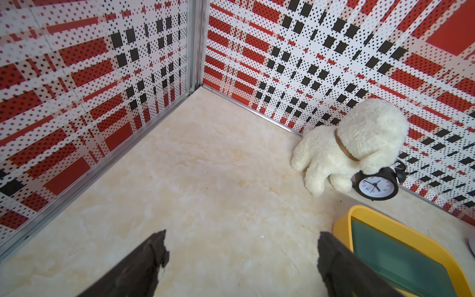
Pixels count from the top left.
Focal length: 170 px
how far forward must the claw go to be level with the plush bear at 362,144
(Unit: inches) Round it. 9 in
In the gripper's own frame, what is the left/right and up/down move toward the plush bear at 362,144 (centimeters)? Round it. right 23 cm / down 5 cm
